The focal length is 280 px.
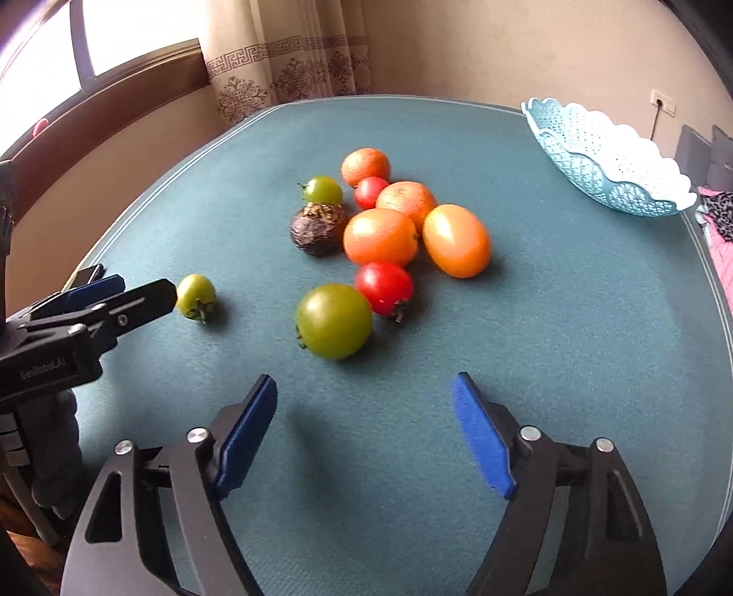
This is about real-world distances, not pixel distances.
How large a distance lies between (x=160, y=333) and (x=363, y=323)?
5.89 inches

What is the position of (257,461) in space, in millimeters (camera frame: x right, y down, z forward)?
(-50, 75, 111)

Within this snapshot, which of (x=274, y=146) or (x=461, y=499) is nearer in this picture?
(x=461, y=499)

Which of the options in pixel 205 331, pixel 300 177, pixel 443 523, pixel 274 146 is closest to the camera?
pixel 443 523

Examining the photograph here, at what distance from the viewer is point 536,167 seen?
0.233 metres

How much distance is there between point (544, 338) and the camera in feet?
0.415

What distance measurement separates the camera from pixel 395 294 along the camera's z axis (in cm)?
13.4

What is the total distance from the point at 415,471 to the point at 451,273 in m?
0.103

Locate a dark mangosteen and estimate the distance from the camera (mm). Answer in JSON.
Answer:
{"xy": [317, 228], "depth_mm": 171}

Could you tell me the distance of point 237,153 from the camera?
0.327 meters

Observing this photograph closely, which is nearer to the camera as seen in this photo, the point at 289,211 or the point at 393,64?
the point at 289,211

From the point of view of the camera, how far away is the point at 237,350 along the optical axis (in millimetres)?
147

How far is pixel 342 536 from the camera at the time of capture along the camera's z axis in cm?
8.7

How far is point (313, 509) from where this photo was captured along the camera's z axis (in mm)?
96

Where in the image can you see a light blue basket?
(609, 159)

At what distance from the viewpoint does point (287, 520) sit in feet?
0.305

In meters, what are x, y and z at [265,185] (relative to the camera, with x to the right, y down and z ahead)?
(-0.100, -0.117, 0.254)

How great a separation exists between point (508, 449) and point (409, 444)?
0.055 m
